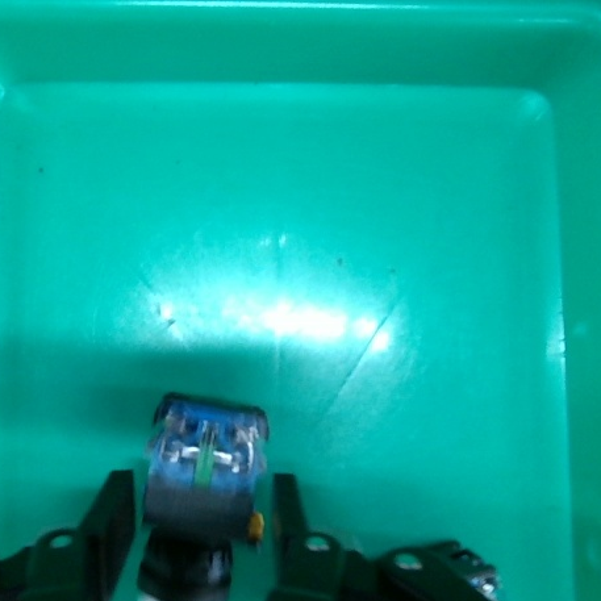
(1) Lateral offset direction of the green tray near (362, 220) relative to the TCP: left or right?
Solution: right
(2) Along the gripper's pointing direction, would the green tray near (362, 220) lie beyond a 3.3 in advance? Write 1 for yes and 0 for no.
Solution: 0
